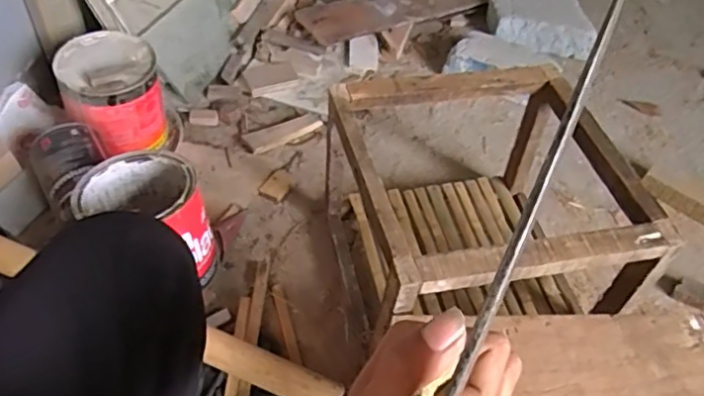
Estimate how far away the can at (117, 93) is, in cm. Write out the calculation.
Edge pixels: (98, 30), (120, 154)
Physical span: about 20.7 cm
Span in pixels = sqrt((120 - 98)^2 + (154 - 30)^2) = 126 px
Focal length: about 600 px
Distance = focal length * physical span / span in pixels = 600 * 20.7 / 126 = 98.6 cm
